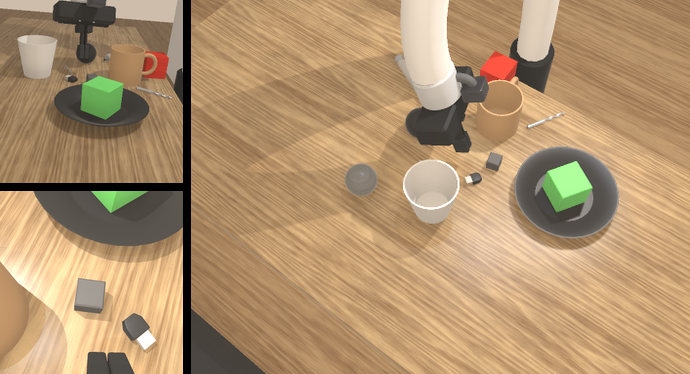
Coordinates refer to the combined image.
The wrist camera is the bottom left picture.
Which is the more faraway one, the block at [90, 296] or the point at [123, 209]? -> The point at [123, 209]
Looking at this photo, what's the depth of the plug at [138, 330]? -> 15.7 cm
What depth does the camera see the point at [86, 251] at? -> 19.0 cm
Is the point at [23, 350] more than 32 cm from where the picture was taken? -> No
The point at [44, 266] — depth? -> 18.1 cm
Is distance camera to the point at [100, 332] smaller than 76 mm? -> No
